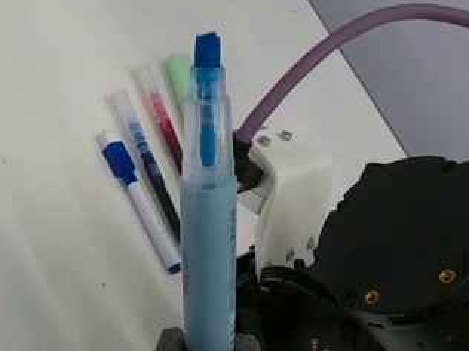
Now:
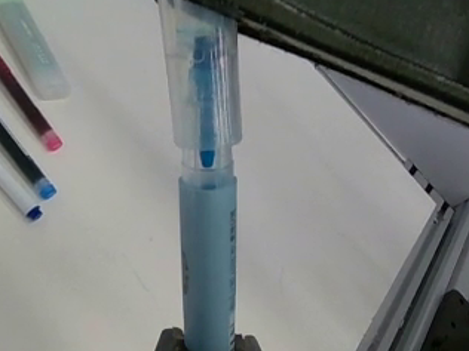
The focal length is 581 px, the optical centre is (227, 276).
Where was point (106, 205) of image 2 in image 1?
hidden
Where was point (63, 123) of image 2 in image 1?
hidden
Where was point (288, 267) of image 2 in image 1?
out of view
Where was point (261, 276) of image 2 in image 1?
out of view
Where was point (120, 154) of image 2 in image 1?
[253, 236]
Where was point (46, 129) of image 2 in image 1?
hidden
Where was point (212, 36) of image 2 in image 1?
moved
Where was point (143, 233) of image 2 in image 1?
hidden
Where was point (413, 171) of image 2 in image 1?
out of view
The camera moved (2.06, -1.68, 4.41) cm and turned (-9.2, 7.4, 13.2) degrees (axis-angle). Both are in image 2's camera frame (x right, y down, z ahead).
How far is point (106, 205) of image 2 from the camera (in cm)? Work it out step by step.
In image 1: hidden, so can't triangulate
Depth ≈ 38.3 cm
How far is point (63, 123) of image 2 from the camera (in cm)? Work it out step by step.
In image 1: hidden, so can't triangulate
Depth ≈ 39.4 cm
